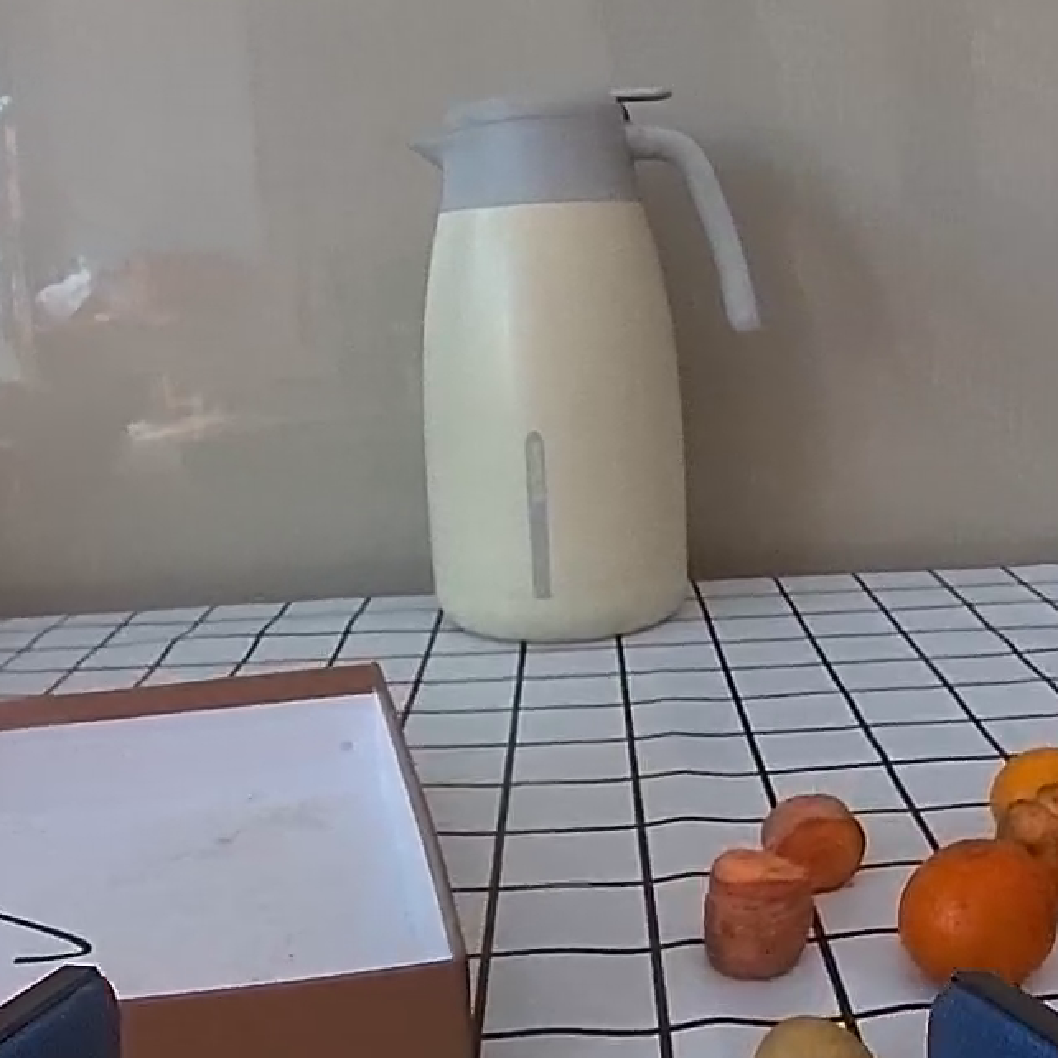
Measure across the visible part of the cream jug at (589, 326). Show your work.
True size ≈ 26.9 cm
Opposite edges: (584, 94), (597, 637)
Size in pixels = √((597 - 584)² + (637 - 94)²) = 543 px
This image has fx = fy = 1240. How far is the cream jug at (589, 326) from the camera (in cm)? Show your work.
Distance = focal length × true size / size in pixels = 1240 × 26.9 / 543 = 61.4 cm
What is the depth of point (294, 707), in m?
0.437
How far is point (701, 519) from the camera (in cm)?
72.7
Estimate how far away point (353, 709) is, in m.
0.439
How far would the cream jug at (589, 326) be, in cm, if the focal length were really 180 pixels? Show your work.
Distance = focal length × true size / size in pixels = 180 × 26.9 / 543 = 8.9 cm
